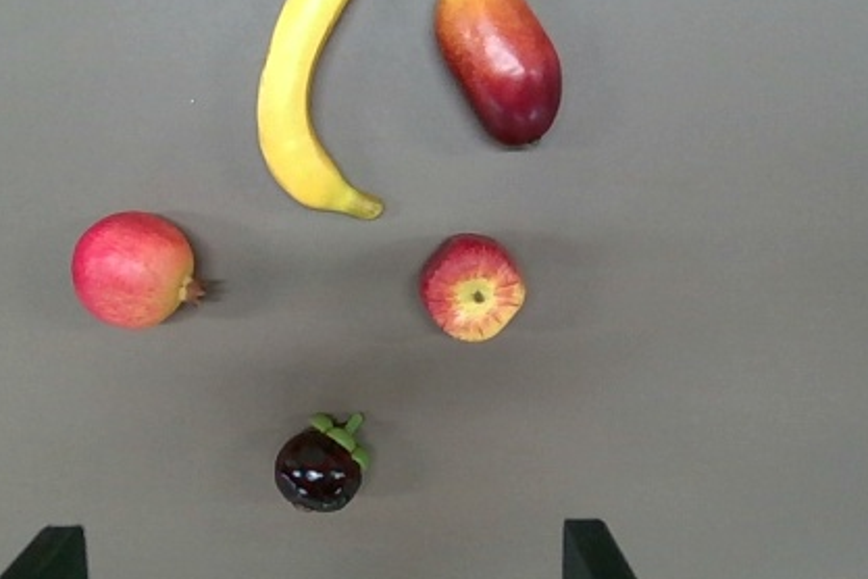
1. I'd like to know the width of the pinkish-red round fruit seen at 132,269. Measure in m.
Maybe 0.077m.
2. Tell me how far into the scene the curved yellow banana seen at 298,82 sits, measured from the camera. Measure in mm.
The camera is 515mm from the curved yellow banana seen at 298,82.
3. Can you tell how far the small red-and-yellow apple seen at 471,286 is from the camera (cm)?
51.3cm from the camera.
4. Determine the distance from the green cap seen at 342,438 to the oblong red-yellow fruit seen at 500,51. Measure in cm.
That's roughly 28.6cm.
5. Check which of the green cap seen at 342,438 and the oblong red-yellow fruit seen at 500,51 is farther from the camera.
The green cap sits farther back.
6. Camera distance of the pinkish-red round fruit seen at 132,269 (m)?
0.510m or so.
